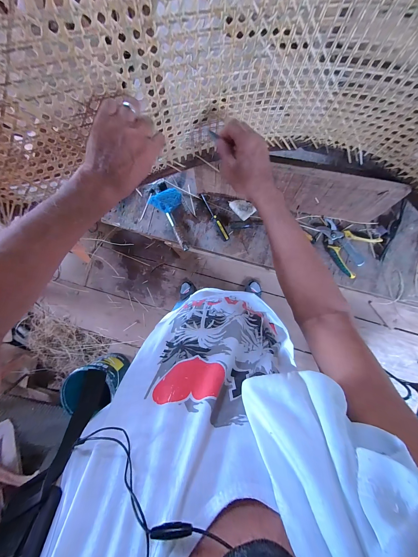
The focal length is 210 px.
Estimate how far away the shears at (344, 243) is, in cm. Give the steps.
Edges: (316, 227), (364, 262)
Actual size parallel to the image plane ≈ 17.9 cm
Size in the image = √((364 - 316)² + (262 - 227)²) = 59 px
Depth = focal length × actual size / size in the image = 210 × 17.9 / 59 = 63.7 cm
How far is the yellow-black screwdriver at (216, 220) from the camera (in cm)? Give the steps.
Edges: (202, 193), (228, 240)
Actual size parallel to the image plane ≈ 16.9 cm
Size in the image = √((228 - 202)² + (240 - 193)²) = 54 px
Depth = focal length × actual size / size in the image = 210 × 16.9 / 54 = 65.7 cm
